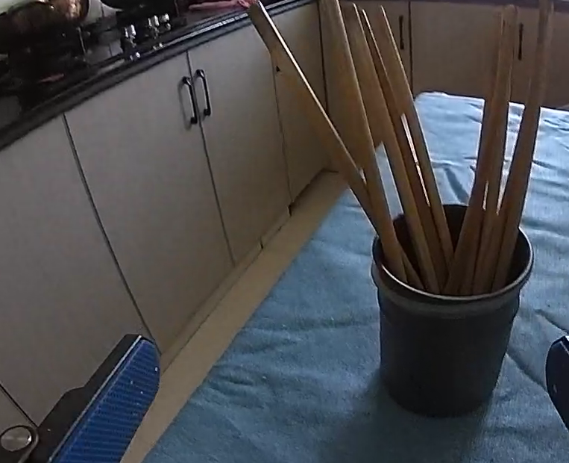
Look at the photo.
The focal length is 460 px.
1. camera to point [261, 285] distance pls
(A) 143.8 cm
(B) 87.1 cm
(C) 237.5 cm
A
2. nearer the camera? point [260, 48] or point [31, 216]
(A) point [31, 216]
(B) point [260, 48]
A
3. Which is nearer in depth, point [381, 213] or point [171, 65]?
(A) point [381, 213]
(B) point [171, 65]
A
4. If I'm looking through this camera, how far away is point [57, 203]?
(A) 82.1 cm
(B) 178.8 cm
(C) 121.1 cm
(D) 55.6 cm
A
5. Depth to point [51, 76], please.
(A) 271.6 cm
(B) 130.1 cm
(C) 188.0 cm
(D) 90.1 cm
D
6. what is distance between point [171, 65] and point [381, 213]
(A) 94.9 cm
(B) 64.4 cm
A
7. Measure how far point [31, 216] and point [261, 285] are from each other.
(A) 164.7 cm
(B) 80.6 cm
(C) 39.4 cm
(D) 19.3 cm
B
